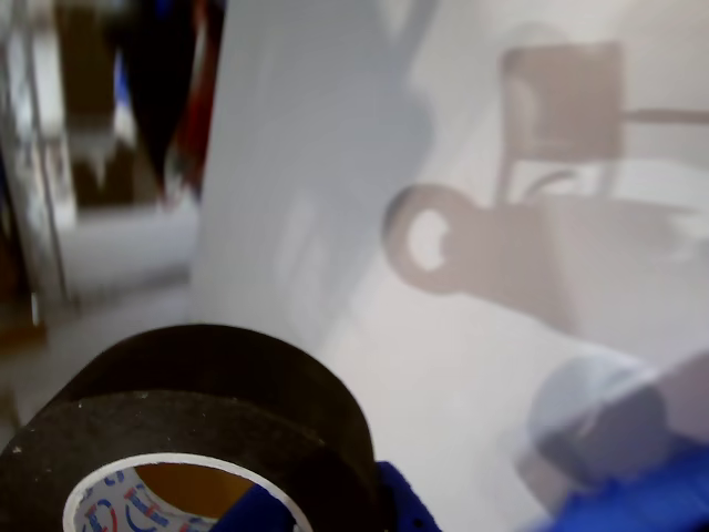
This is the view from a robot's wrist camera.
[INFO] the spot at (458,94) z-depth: 20.7 cm
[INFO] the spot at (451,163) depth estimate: 22.1 cm
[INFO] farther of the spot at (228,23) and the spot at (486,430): The spot at (228,23)
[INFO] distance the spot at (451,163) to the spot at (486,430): 17.6 cm
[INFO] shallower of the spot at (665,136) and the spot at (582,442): The spot at (665,136)
